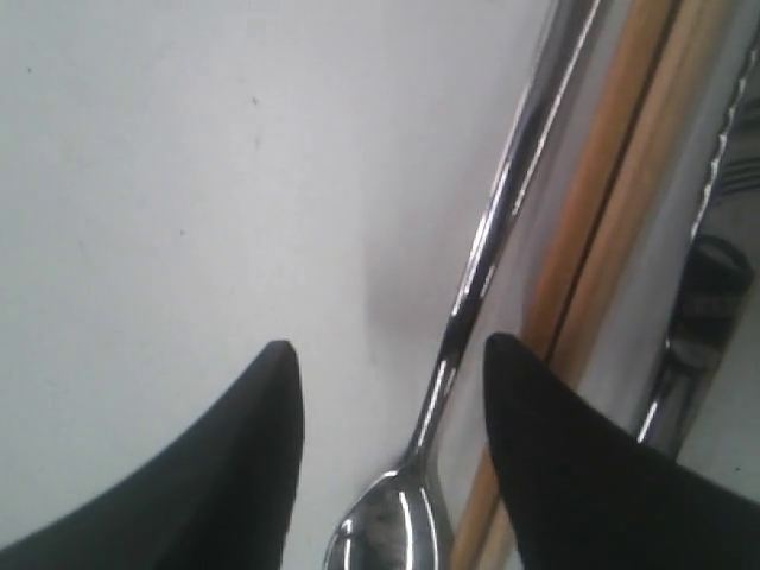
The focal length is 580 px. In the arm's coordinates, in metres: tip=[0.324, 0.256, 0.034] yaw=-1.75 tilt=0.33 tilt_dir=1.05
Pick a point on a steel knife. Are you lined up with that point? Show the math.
Steel knife: pixel (716, 160)
Going straight down, the gripper lands at: (416, 374)
Gap right in the picture ≈ 0.057 m
Gap up in the picture ≈ 0.055 m
Picture right, in the arm's axes = (cos(yaw), sin(yaw)) = (cos(-1.75), sin(-1.75)) = (-0.178, -0.984)
Picture up, in the arm's axes = (-sin(yaw), cos(yaw)) = (0.984, -0.178)
Move = gap right × picture right + gap up × picture up = 0.057 × (-0.178, -0.984) + 0.055 × (0.984, -0.178) = (0.044, -0.066) m
Goal = tip + move = (0.324, 0.256) + (0.044, -0.066) = (0.368, 0.190) m
Length of the move = √(0.044² + (-0.066)²) = 0.079 m
Lined up (within 0.02 m)? 0.079 ≥ 0.02, so no
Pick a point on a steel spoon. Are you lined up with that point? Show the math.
Steel spoon: pixel (475, 273)
Going straight down, the gripper lands at: (416, 374)
Gap right in the picture ≈ 0.013 m
Gap up in the picture ≈ 0.028 m
Picture right, in the arm's axes = (cos(yaw), sin(yaw)) = (cos(-1.75), sin(-1.75)) = (-0.178, -0.984)
Picture up, in the arm's axes = (-sin(yaw), cos(yaw)) = (0.984, -0.178)
Move = gap right × picture right + gap up × picture up = 0.013 × (-0.178, -0.984) + 0.028 × (0.984, -0.178) = (0.025, -0.018) m
Goal = tip + move = (0.324, 0.256) + (0.025, -0.018) = (0.349, 0.238) m
Length of the move = √(0.025² + (-0.018)²) = 0.031 m
Lined up (within 0.02 m)? 0.031 ≥ 0.02, so no
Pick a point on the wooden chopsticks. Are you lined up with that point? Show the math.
Wooden chopsticks: pixel (616, 202)
Going straight down, the gripper lands at: (416, 374)
Gap right in the picture ≈ 0.040 m
Gap up in the picture ≈ 0.046 m
Picture right, in the arm's axes = (cos(yaw), sin(yaw)) = (cos(-1.75), sin(-1.75)) = (-0.178, -0.984)
Picture up, in the arm's axes = (-sin(yaw), cos(yaw)) = (0.984, -0.178)
Move = gap right × picture right + gap up × picture up = 0.040 × (-0.178, -0.984) + 0.046 × (0.984, -0.178) = (0.038, -0.048) m
Goal = tip + move = (0.324, 0.256) + (0.038, -0.048) = (0.362, 0.208) m
Length of the move = √(0.038² + (-0.048)²) = 0.061 m
Lined up (within 0.02 m)? 0.061 ≥ 0.02, so no
